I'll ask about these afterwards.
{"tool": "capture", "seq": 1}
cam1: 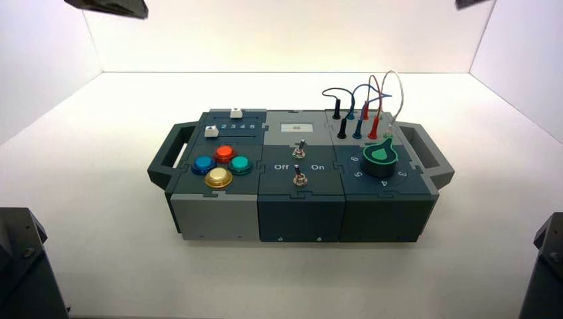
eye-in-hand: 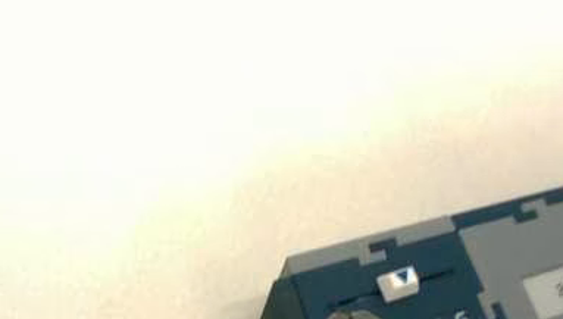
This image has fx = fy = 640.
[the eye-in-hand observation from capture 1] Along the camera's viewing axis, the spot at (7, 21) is 20 inches out.
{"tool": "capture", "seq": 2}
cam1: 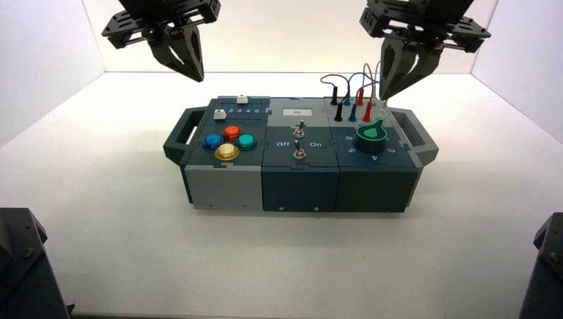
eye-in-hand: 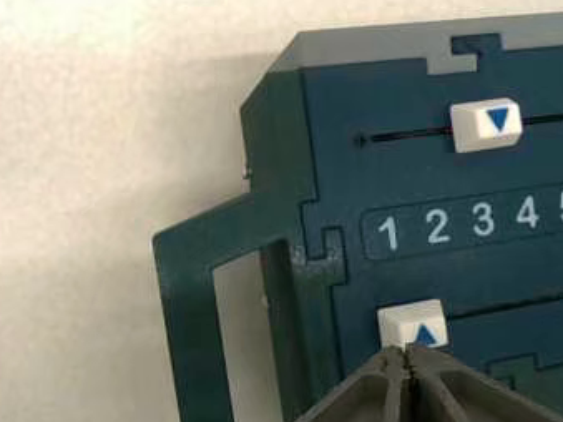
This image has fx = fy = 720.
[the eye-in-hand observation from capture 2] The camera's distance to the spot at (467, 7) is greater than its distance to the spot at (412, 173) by 4 inches.
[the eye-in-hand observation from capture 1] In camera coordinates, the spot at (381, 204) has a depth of 18 inches.
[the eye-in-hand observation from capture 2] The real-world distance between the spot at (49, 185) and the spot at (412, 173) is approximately 6 inches.
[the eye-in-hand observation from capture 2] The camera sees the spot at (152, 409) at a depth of 12 inches.
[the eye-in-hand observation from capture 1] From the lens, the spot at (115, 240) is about 17 inches away.
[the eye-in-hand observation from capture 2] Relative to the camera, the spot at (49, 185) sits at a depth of 11 inches.
